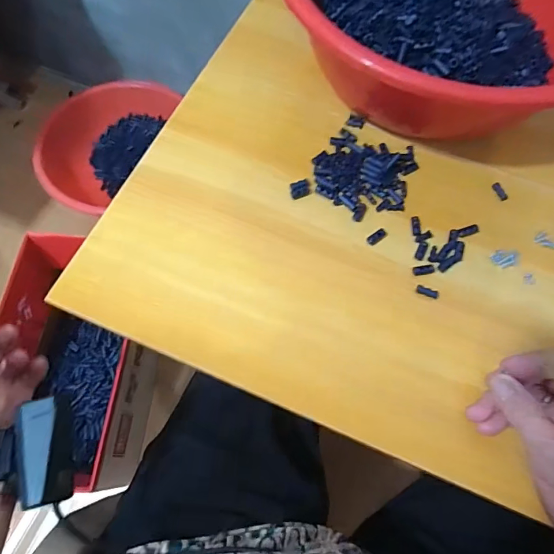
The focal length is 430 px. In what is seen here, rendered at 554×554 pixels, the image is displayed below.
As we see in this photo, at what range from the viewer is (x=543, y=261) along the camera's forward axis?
15.47 inches

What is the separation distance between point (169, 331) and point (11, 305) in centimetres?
47.1

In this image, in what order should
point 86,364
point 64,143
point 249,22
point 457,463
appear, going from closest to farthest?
point 457,463 → point 249,22 → point 86,364 → point 64,143

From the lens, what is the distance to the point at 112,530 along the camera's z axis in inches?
13.74

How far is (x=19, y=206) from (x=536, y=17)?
1.05 meters

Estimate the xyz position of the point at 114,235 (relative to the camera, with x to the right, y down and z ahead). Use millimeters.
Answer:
(-145, -37, 383)

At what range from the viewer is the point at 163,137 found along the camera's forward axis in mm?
431

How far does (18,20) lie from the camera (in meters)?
1.01

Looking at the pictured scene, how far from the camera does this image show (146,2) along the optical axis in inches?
31.47

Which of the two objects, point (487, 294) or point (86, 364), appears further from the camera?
point (86, 364)

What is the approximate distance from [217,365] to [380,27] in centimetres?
35.8

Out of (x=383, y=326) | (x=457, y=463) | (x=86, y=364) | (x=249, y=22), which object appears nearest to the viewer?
(x=457, y=463)

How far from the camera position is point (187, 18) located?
783 mm

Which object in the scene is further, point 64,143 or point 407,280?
point 64,143

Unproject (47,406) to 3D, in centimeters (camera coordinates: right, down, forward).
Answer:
(-16.1, 9.1, 30.1)

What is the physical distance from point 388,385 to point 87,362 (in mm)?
628

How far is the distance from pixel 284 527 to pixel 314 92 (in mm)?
432

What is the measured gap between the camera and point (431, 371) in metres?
0.35

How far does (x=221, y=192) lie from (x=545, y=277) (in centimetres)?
30.6

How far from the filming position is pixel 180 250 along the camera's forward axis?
376 millimetres

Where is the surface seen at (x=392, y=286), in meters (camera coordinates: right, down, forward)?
(0.103, 0.008, 0.381)

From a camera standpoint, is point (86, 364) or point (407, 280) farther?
point (86, 364)

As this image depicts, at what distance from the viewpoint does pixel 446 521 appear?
1.317ft
